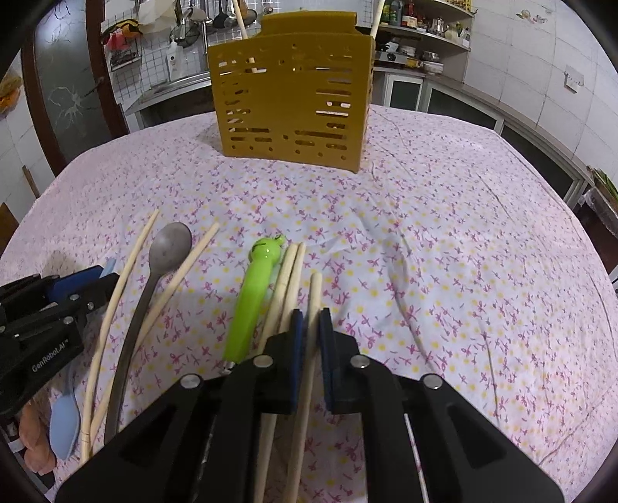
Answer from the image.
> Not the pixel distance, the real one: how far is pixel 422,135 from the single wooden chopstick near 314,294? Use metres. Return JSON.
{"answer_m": 0.290}
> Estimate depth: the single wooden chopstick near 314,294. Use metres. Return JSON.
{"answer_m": 0.132}
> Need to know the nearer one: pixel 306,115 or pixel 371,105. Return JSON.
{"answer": "pixel 306,115"}
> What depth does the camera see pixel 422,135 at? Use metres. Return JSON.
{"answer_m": 0.282}
